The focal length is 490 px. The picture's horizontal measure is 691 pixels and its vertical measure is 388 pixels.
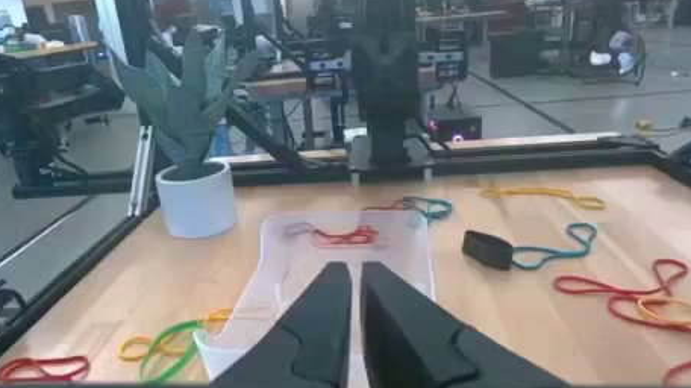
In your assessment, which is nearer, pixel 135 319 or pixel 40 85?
pixel 135 319

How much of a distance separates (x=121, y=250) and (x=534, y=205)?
1.687 feet

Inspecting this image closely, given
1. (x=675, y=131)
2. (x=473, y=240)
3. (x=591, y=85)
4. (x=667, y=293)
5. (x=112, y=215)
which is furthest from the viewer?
(x=591, y=85)

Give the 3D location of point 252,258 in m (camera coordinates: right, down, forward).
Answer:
(-0.104, 0.072, 0.539)

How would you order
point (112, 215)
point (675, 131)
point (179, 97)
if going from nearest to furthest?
point (179, 97), point (112, 215), point (675, 131)

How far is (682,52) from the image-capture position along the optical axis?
4757mm

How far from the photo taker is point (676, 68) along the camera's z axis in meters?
4.585

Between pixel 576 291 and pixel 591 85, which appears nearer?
pixel 576 291

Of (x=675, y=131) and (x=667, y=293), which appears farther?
(x=675, y=131)

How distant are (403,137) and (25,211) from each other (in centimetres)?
340.4

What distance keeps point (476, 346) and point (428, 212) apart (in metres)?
0.566

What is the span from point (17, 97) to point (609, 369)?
839mm

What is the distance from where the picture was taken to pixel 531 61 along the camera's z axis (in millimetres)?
4664

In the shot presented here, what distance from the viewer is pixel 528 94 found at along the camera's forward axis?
4.311m

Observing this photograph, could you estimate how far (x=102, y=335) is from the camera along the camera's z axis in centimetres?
41.0

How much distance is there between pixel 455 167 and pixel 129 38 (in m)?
0.499

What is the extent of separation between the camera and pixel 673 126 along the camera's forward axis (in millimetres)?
3278

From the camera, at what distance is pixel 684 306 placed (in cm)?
41.2

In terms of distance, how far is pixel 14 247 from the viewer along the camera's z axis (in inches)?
105.61

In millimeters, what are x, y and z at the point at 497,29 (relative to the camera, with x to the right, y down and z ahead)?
(1341, -1456, 4546)

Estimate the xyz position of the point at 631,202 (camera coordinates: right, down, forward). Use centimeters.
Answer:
(34.6, 1.1, 62.6)

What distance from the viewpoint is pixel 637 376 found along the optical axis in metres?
0.339

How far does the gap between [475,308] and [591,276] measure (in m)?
0.123
